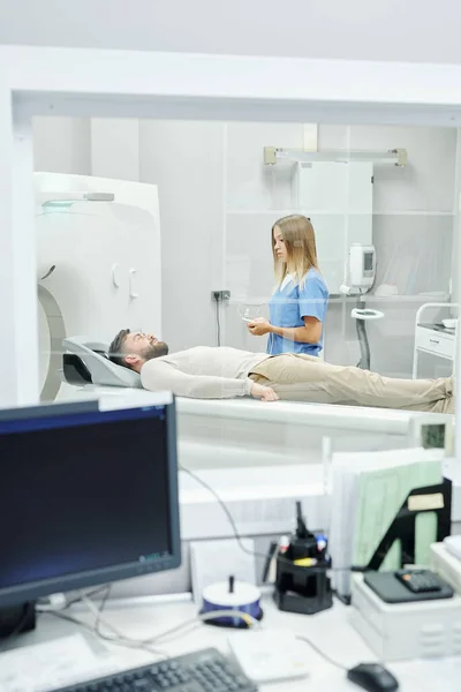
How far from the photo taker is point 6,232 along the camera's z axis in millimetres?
1436

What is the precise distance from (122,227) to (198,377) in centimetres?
81

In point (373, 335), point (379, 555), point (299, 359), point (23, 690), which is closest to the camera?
point (23, 690)

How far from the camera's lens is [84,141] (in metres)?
4.23

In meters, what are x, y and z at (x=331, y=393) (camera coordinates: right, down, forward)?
(0.43, 0.21, 3.10)

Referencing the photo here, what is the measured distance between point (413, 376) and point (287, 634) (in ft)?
9.52

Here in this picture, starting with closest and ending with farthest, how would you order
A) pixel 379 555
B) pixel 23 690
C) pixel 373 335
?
pixel 23 690 < pixel 379 555 < pixel 373 335

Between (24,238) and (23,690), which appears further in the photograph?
(24,238)

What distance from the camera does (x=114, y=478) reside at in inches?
47.2

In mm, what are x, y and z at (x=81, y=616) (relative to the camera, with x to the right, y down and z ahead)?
(-268, 485, 1292)

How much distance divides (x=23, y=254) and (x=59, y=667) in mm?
846

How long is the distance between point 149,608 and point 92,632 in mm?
137

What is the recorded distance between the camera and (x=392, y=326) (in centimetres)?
430

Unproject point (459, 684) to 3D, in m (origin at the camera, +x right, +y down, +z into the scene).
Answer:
(0.35, 0.51, 1.09)

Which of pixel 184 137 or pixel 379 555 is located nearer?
pixel 379 555

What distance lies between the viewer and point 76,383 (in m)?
2.99

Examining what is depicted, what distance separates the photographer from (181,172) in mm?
4590

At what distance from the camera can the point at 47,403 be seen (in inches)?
45.2

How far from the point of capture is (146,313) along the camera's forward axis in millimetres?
3496

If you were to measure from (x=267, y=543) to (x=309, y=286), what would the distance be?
1986 mm

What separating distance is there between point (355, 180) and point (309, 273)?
159 cm

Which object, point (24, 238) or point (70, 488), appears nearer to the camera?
point (70, 488)

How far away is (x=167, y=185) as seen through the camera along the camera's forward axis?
15.1 ft
